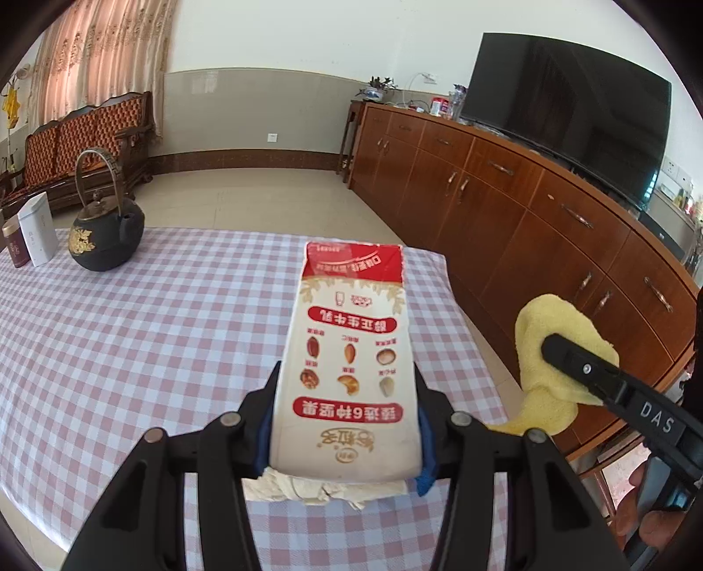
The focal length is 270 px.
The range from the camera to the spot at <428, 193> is 1.264 meters.
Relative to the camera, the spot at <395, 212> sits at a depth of 1.581 meters.
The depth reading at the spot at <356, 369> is 0.093 meters.
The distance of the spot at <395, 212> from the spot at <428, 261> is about 1.210 meters.
